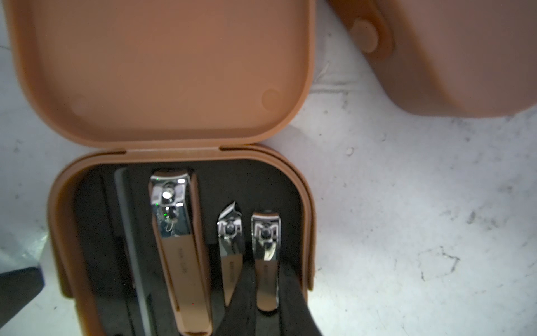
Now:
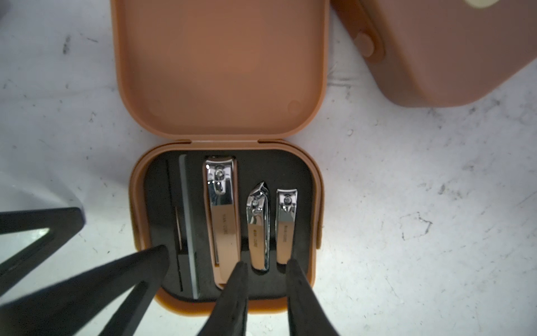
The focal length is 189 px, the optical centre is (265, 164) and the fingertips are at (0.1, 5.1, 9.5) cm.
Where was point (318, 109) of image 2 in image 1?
[302, 102]
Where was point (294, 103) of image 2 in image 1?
[270, 93]
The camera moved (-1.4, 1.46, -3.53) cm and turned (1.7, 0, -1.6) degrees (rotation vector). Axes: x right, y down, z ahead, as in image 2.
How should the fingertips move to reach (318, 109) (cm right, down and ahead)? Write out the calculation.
Same point in image 1: (302, 102)
Lens distortion: small, but non-square pixels can throw off triangulation
Depth ≈ 10.0 cm
Right of the camera ≈ 2.8 cm
Down from the camera ≈ -2.7 cm
Offset = (right, down, depth) - fingertips = (2.8, -2.7, 10.0) - (0.1, 5.1, 9.5) = (2.7, -7.8, 0.5) cm
Between the fingers? no
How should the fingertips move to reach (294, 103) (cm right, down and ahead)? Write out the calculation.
Same point in image 1: (270, 93)
Lens distortion: small
With the camera's turn undone = (270, 93) rotated by (-1.7, 0, 1.6) degrees = (272, 99)
Disparity in x = 272 - 294 = -22 px
Pixels from centre = 272 - 265 = 7 px
Depth = (focal length * move right - pixels from centre * move ahead) / disparity = (189 * (-1.4) - 7 * (-3.53)) / (-22) = (-264.6 - (-24.71)) / (-22) = -239.89 / (-22) = 10.9 cm
Right of the camera ≈ 1.7 cm
Down from the camera ≈ -3.3 cm
Offset = (right, down, depth) - fingertips = (1.7, -3.3, 10.9) - (0.1, 5.1, 9.5) = (1.6, -8.4, 1.4) cm
Between the fingers? no
